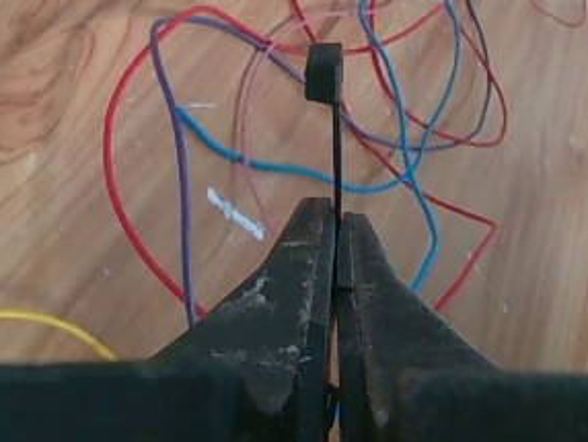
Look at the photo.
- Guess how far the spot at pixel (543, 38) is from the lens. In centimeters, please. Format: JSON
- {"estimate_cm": 43.1}
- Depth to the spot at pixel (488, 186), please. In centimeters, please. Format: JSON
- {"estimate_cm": 36.1}
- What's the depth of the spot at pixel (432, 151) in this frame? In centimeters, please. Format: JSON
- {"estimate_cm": 32.8}
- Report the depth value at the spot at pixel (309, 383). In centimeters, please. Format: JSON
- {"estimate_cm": 7.5}
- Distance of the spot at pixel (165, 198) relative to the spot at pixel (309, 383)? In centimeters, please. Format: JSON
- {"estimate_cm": 14.9}
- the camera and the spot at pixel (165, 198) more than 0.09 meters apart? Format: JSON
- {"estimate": true}
